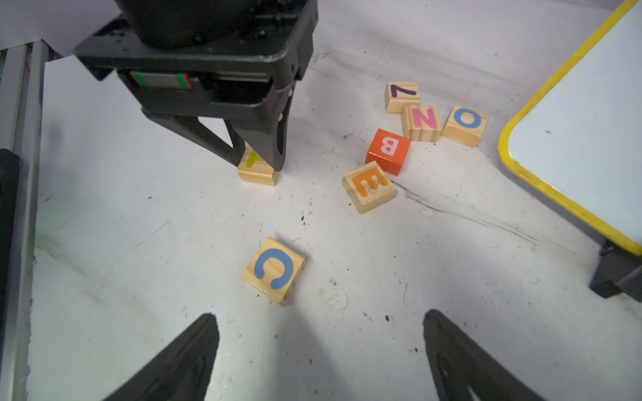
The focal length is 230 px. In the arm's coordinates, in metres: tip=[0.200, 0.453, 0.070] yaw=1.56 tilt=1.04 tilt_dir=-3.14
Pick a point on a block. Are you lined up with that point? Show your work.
Block: at (371, 194)
Where the gripper would land if lowered straight down: (319, 333)
Error right in the picture ~ 0.038 m
Error up in the picture ~ 0.083 m
Picture right, in the arm's axes = (cos(yaw), sin(yaw)) = (cos(1.56), sin(1.56)) = (0.011, 1.000)
Picture up, in the arm's axes = (-sin(yaw), cos(yaw)) = (-1.000, 0.011)
Move = error right * picture right + error up * picture up = 0.038 * (0.011, 1.000) + 0.083 * (-1.000, 0.011) = (-0.083, 0.039) m
Goal = tip + move = (0.200, 0.453) + (-0.083, 0.039) = (0.117, 0.492) m
Length of the move = sqrt((-0.083)**2 + 0.039**2) = 0.092 m
Lined up (within 0.02 m)? 0.092 >= 0.02, so no
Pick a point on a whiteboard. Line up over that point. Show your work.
Whiteboard: at (573, 139)
Where the gripper would land if lowered straight down: (319, 333)
Error right in the picture ~ 0.173 m
Error up in the picture ~ 0.106 m
Picture right, in the arm's axes = (cos(yaw), sin(yaw)) = (cos(1.56), sin(1.56)) = (0.011, 1.000)
Picture up, in the arm's axes = (-sin(yaw), cos(yaw)) = (-1.000, 0.011)
Move = error right * picture right + error up * picture up = 0.173 * (0.011, 1.000) + 0.106 * (-1.000, 0.011) = (-0.104, 0.174) m
Goal = tip + move = (0.200, 0.453) + (-0.104, 0.174) = (0.096, 0.627) m
Length of the move = sqrt((-0.104)**2 + 0.174**2) = 0.203 m
Lined up to begin with (within 0.02 m)? 0.203 >= 0.02, so no
